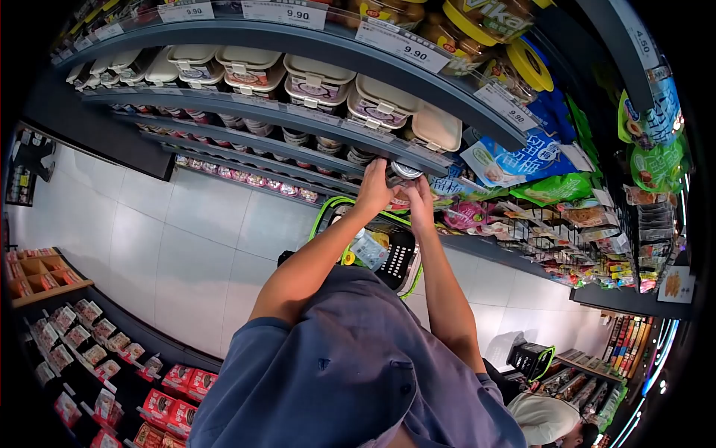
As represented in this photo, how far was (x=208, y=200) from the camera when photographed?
125.4 centimetres

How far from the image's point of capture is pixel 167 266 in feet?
3.685

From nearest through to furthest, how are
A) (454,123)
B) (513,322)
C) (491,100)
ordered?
(491,100)
(454,123)
(513,322)

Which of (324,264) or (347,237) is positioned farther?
(347,237)

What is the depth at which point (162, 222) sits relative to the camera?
1115mm

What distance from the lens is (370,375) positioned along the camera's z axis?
0.207m

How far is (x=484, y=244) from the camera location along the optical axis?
152.5 cm

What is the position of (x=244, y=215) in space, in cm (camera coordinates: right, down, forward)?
(-68.3, -5.6, 131.0)

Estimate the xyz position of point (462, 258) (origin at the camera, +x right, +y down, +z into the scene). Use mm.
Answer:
(830, 265, 1617)

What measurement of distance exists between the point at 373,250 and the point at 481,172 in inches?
38.78

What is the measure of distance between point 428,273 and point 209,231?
1305 millimetres

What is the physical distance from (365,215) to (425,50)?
32.6 cm

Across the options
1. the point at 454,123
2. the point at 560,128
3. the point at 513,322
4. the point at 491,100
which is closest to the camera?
the point at 491,100

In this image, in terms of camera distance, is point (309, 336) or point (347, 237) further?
point (347, 237)

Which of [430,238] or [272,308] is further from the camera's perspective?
[430,238]

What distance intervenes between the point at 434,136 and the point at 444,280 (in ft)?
0.920

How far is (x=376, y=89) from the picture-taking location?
0.296 metres

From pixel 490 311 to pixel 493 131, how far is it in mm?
1995

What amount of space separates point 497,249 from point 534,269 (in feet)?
2.568

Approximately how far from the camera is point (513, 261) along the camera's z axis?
1.679 meters

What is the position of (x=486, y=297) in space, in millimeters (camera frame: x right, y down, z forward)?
(1138, 630, 1681)

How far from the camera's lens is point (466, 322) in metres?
0.376

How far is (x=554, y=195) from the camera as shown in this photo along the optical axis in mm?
411
